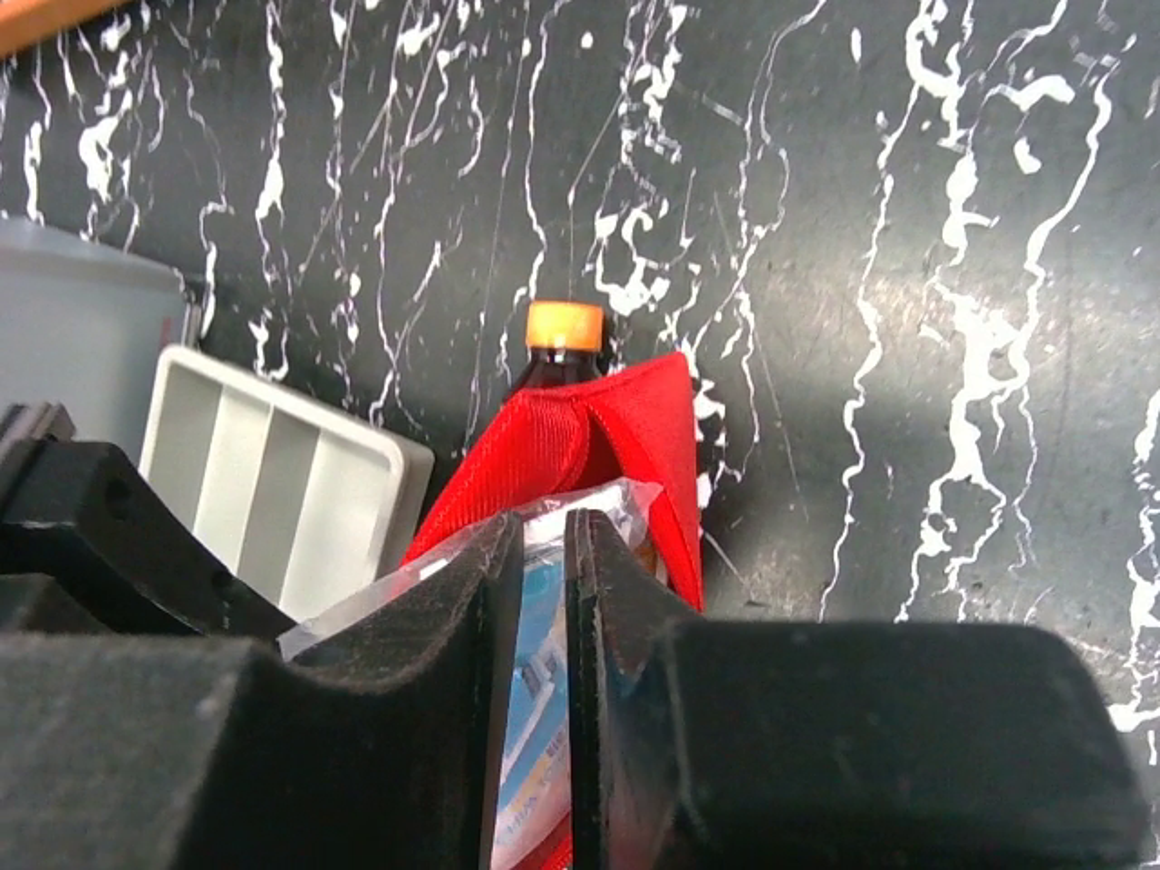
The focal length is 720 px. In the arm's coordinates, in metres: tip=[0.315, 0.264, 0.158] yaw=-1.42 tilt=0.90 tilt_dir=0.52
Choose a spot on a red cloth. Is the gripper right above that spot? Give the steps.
Red cloth: at (562, 439)
Spot straight below the gripper: (542, 522)
Error right in the picture ≈ -0.003 m
Error up in the picture ≈ 0.017 m
Picture right, in the arm's axes = (cos(yaw), sin(yaw)) = (cos(-1.42), sin(-1.42)) = (0.150, -0.989)
Picture up, in the arm's axes = (-sin(yaw), cos(yaw)) = (0.989, 0.150)
Move = error right × picture right + error up × picture up = -0.003 × (0.150, -0.989) + 0.017 × (0.989, 0.150) = (0.016, 0.006) m
Target = tip + move = (0.315, 0.264) + (0.016, 0.006) = (0.331, 0.270) m
Length of the move = √(0.016² + 0.006²) = 0.017 m
Lined up (within 0.02 m)? 0.017 < 0.02, so yes
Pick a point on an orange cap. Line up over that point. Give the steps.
Orange cap: at (557, 325)
Spot straight below the gripper: (542, 522)
Error right in the picture ≈ -0.044 m (as if seen from straight overhead; perspective puts the point's pixel right of the landing spot)
Error up in the picture ≈ 0.053 m
Picture right, in the arm's axes = (cos(yaw), sin(yaw)) = (cos(-1.42), sin(-1.42)) = (0.150, -0.989)
Picture up, in the arm's axes = (-sin(yaw), cos(yaw)) = (0.989, 0.150)
Move = error right × picture right + error up × picture up = -0.044 × (0.150, -0.989) + 0.053 × (0.989, 0.150) = (0.046, 0.051) m
Target = tip + move = (0.315, 0.264) + (0.046, 0.051) = (0.361, 0.315) m
Length of the move = √(0.046² + 0.051²) = 0.069 m
Lined up before the move (within 0.02 m)? 0.069 ≥ 0.02, so no
